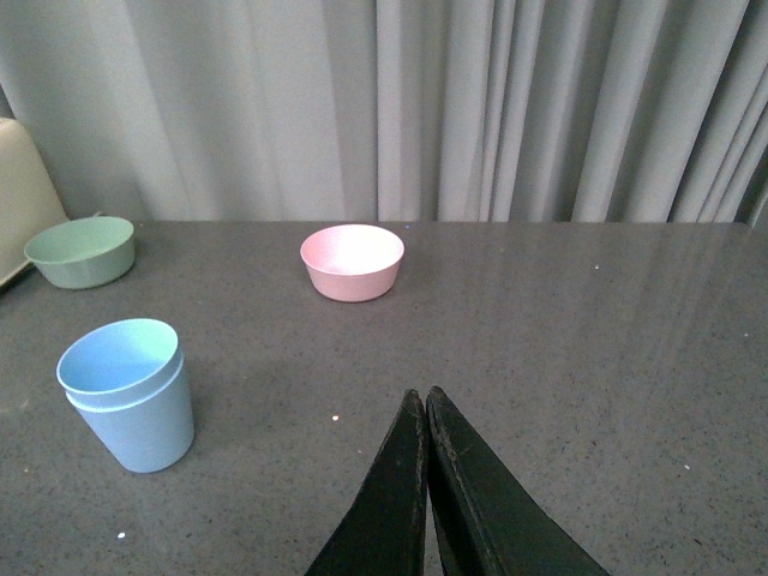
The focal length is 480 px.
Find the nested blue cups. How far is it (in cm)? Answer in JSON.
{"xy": [127, 389], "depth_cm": 30.1}
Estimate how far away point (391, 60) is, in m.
0.581
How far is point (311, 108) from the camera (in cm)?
63.2
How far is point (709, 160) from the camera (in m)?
0.654
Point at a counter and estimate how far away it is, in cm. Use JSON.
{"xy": [576, 336], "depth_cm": 49.3}
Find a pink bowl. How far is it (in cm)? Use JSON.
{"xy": [351, 259], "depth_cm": 61.2}
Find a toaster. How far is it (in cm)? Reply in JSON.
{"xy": [21, 198], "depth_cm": 60.3}
